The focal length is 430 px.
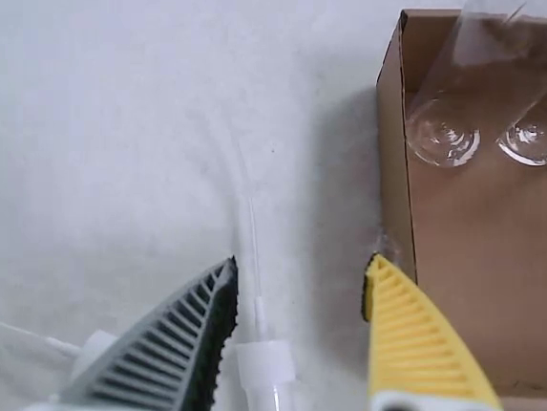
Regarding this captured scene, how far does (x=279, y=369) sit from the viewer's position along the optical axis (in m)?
0.164

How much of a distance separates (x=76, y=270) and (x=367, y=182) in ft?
0.474

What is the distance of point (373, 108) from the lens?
0.760ft

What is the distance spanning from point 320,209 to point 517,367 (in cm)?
10.7

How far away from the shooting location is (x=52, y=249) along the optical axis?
7.97 inches

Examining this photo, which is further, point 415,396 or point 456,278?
point 456,278

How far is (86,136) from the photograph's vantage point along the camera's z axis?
0.226 meters

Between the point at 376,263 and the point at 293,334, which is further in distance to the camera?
the point at 293,334

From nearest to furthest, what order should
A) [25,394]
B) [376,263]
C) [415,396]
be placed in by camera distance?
[415,396]
[376,263]
[25,394]

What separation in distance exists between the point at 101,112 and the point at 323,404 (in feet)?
0.595

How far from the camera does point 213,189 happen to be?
0.702ft

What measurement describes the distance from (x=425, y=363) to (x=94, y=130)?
202mm

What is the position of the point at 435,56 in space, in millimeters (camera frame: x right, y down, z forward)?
(76, -69, 202)

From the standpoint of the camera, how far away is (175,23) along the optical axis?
0.254 metres

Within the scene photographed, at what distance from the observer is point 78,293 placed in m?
0.195

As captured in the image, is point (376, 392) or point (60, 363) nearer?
point (376, 392)

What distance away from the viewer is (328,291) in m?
0.195

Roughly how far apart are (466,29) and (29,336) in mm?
215

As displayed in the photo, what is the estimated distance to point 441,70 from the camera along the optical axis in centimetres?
18.1

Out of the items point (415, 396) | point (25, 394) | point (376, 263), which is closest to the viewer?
point (415, 396)

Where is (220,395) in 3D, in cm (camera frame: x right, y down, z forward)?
(-2.2, 7.8, 17.9)

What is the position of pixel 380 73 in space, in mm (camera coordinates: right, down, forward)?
(56, -69, 225)

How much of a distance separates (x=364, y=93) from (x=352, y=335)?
0.419 feet
